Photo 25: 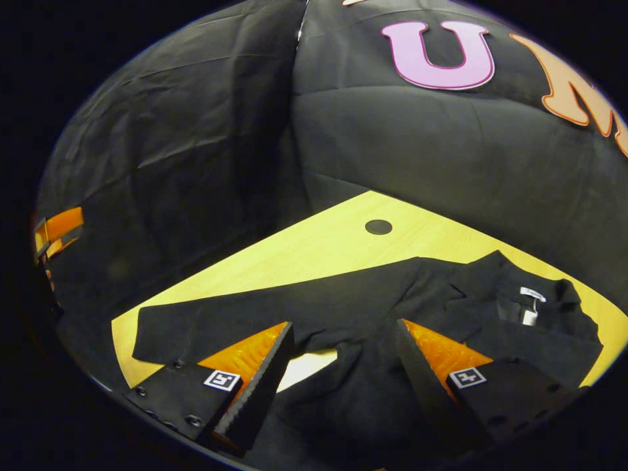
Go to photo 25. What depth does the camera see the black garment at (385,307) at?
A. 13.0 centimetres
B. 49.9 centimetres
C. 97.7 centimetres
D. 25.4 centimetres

D.

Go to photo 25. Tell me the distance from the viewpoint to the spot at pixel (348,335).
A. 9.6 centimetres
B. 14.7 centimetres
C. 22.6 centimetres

C.

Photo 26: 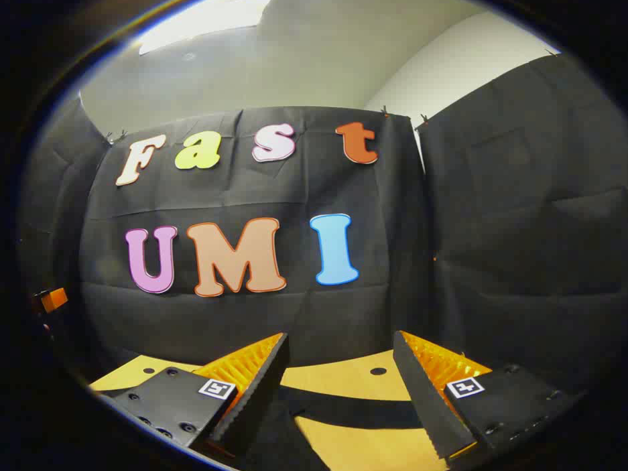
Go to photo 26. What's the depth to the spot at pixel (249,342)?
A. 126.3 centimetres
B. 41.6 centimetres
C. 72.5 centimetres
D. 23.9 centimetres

C.

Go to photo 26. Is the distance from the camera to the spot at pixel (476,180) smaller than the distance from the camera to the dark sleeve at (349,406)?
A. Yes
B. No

B.

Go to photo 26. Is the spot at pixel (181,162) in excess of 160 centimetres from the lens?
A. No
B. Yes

A.

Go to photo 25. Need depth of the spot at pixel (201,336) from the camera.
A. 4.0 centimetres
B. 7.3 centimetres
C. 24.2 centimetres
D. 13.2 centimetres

C.

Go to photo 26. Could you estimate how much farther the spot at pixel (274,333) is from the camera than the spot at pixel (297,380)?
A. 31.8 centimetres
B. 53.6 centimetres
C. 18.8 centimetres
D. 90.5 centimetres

C.

